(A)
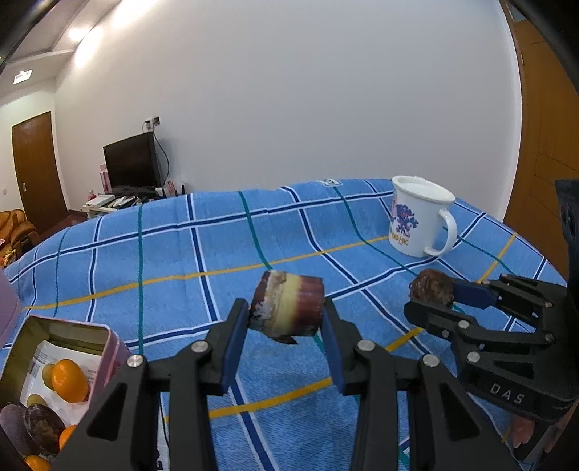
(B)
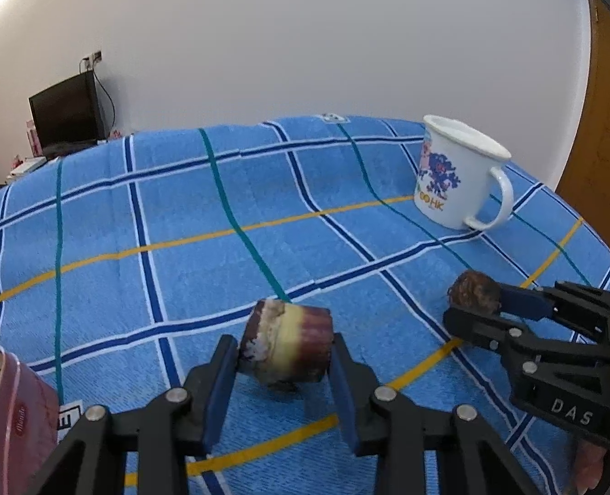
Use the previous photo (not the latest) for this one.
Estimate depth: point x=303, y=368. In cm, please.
14.7cm.
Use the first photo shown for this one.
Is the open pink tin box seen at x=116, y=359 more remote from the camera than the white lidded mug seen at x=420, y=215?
No.
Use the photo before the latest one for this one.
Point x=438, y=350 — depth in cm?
14.7cm.
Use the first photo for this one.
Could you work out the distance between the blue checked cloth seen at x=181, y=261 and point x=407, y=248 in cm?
30.3cm.
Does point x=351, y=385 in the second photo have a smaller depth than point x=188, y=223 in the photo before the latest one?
Yes.
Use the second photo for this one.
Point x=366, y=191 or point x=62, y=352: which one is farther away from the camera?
Point x=366, y=191.
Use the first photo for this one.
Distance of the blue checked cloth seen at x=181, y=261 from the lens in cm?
24.8cm.
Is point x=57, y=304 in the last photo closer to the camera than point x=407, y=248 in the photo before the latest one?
Yes.
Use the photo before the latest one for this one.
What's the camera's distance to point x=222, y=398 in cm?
11.9cm.
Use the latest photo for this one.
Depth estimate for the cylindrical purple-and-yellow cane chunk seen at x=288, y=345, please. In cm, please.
10.4cm.
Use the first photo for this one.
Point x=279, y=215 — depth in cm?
30.7cm.
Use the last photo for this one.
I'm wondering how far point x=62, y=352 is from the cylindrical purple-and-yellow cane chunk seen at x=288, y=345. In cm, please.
14.5cm.
